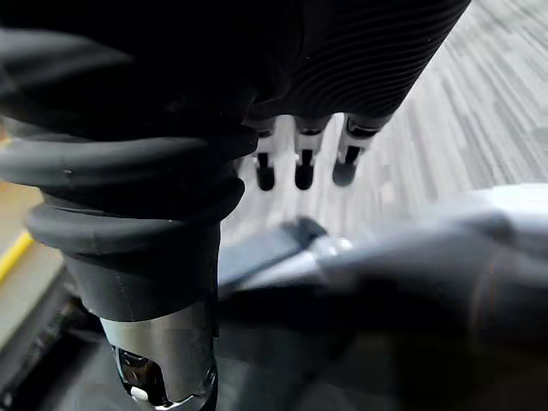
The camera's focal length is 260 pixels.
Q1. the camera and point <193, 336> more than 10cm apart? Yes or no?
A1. No

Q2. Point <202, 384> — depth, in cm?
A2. Approx. 7.4cm

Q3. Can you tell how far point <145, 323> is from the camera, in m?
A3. Approx. 0.061m

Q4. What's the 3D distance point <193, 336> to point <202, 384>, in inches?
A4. Approx. 0.7in

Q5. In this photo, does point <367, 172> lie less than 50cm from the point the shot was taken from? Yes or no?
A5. No

